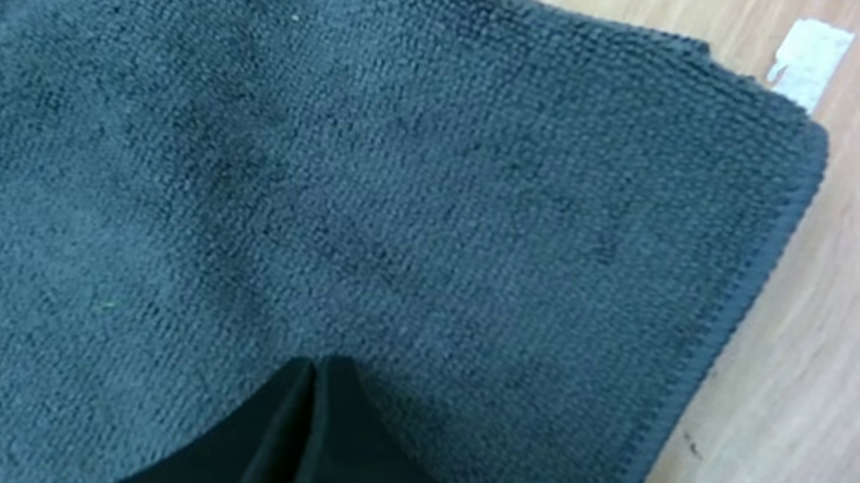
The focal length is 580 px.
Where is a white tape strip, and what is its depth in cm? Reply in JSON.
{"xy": [811, 51], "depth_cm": 12.7}
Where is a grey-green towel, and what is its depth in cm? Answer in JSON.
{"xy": [223, 138], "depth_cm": 13.2}
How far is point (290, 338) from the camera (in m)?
0.121
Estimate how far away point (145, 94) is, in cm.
13.7
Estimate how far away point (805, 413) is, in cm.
11.5
